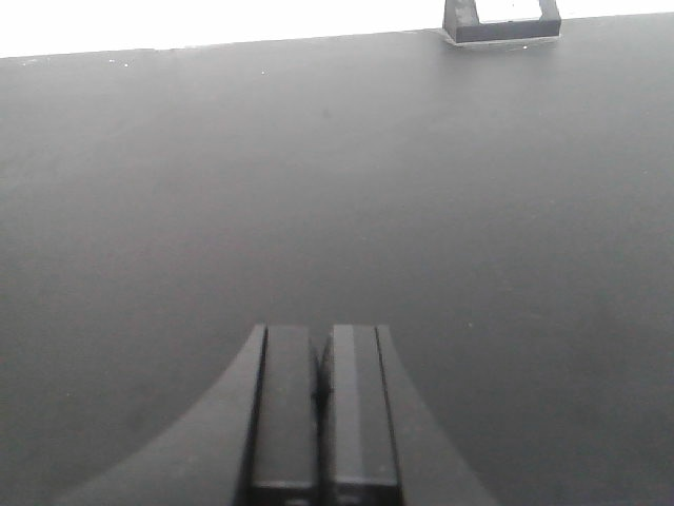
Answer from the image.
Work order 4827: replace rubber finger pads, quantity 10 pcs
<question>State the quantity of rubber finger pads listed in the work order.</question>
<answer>10 pcs</answer>
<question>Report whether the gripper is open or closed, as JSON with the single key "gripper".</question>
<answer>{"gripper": "closed"}</answer>
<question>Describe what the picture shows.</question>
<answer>A gripper's two fingers reach over a wide, mostly bare dark grey surface, with a dark, slanted-sided object partly in view at the far edge against a bright white background.</answer>
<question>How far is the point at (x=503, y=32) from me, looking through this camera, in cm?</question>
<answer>approx. 76.4 cm</answer>
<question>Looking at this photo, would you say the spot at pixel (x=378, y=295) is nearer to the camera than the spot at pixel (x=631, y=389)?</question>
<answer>no</answer>
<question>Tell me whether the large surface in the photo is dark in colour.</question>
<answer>Yes, it's dark grey.</answer>
